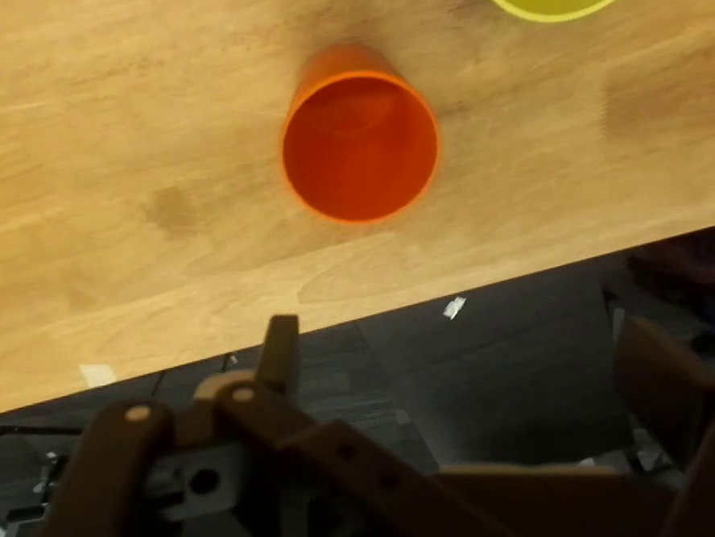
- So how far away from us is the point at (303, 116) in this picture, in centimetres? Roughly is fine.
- It's roughly 34 cm from the lens.
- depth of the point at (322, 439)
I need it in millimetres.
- I'd estimate 94 mm.
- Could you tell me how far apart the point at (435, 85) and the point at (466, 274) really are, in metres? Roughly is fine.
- About 0.14 m apart.
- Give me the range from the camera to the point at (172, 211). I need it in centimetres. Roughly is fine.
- 38 cm or so.
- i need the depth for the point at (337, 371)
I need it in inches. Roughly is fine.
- 59 in from the camera.
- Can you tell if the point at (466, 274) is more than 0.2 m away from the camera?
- yep
